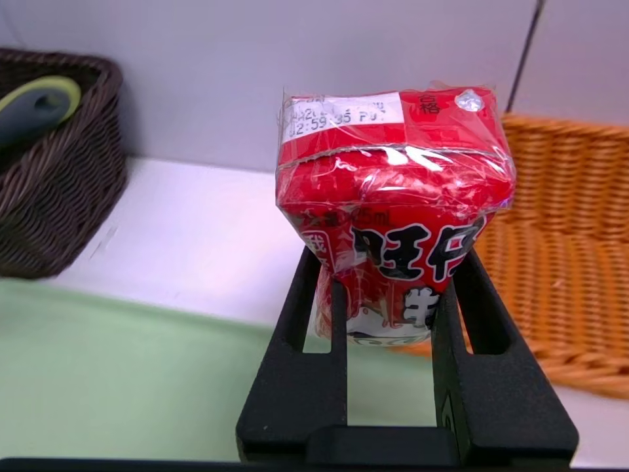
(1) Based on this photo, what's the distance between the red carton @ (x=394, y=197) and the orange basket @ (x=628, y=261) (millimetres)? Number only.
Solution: 319
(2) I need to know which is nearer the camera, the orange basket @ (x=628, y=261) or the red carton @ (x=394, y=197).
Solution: red carton
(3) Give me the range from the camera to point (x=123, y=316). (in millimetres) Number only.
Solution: 322
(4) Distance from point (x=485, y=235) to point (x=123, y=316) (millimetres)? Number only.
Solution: 286
